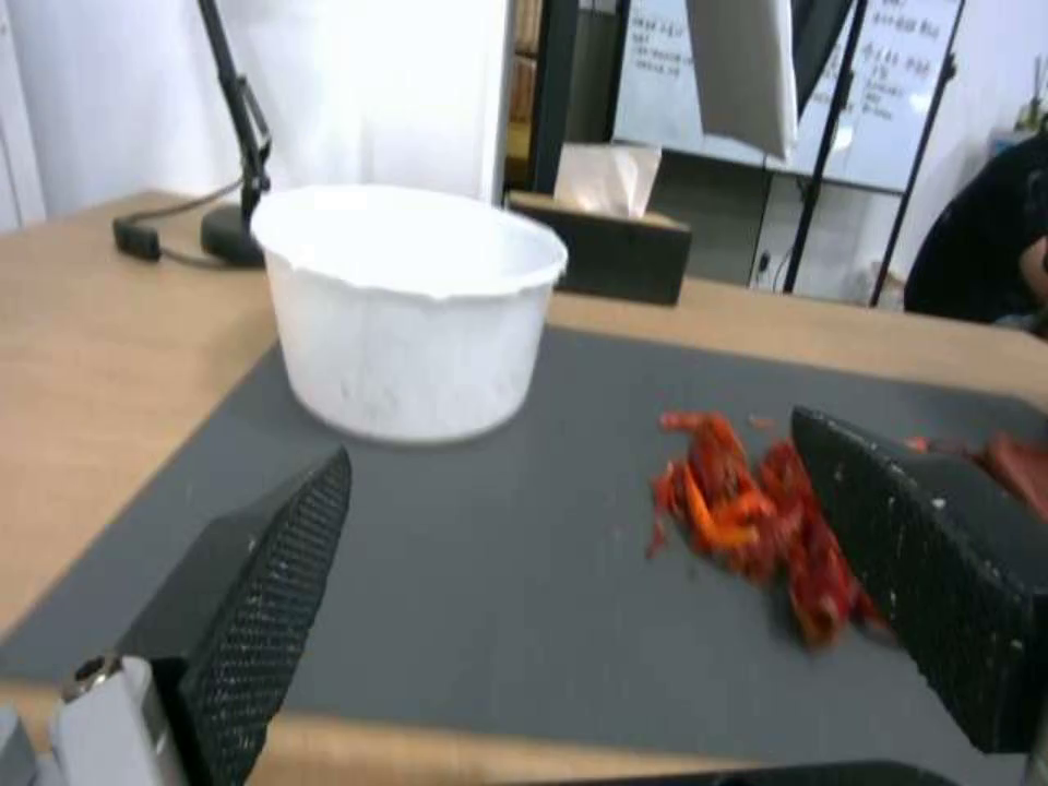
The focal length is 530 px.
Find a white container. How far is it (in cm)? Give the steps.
Pixel: (420, 353)
Edge pixels: (272, 295), (539, 335)
Size in pixels = sqrt((539 - 272)**2 + (335 - 295)**2) = 270 px
Actual size ~ 17.1 cm
Distance = focal length * actual size / size in pixels = 530 * 17.1 / 270 = 33.6 cm
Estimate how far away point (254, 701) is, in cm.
8.4
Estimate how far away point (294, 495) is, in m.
0.100
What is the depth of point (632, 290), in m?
0.660
